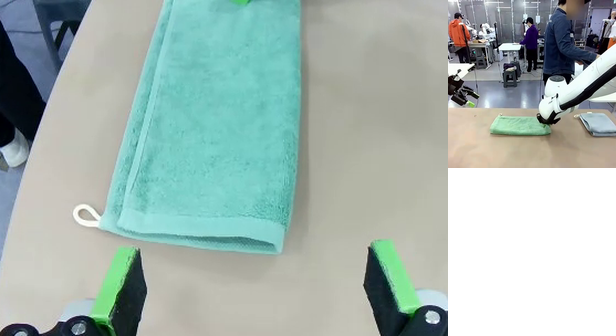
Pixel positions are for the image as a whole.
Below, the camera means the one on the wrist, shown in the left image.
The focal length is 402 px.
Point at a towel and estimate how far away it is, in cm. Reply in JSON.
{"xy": [224, 116], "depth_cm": 41.1}
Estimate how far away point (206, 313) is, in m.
0.320
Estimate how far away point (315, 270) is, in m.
0.339
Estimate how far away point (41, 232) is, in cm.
35.0
